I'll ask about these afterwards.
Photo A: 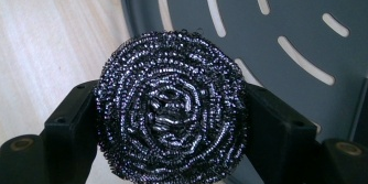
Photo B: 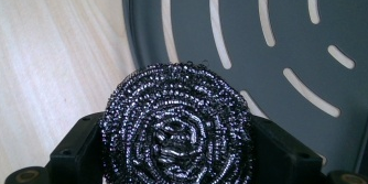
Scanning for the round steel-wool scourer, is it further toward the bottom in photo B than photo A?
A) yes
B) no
A)
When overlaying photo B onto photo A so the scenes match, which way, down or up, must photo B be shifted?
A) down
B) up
B)
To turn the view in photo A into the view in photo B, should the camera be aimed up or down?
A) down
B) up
B)
